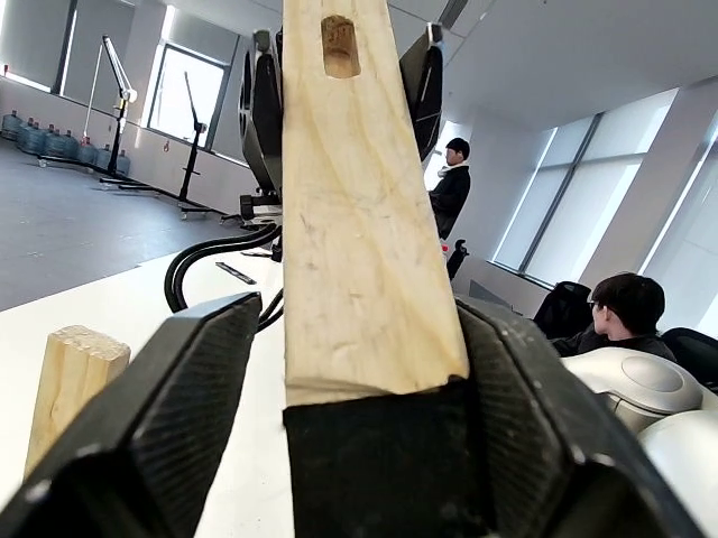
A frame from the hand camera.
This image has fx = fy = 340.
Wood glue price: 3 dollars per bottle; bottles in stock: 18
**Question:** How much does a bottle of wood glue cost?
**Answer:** 3 dollars

**Question:** Check: the surface at (x=699, y=470) nearer than 5.1 inches to camera? Answer yes or no.
**Answer:** No

**Question:** Checking: how far is the surface at (x=358, y=203) from the point at (x=360, y=225)?
**Answer:** Roughly 0.3 inches

**Question:** Estimate how far from the lens the surface at (x=358, y=203) is.
**Answer:** Roughly 4.1 inches

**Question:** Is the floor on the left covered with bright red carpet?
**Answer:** No, it's grey.

**Question:** Please tell me the depth of the point at (x=360, y=225) as seen from the camera.
**Answer:** Roughly 4.0 inches

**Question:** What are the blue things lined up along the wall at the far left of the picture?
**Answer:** Large water bottles

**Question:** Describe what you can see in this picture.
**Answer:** A black gripper holds a pale wooden piece with a slot in it above a white table, with another piece of wood on the left and two people in the background of a bright room with large windows.

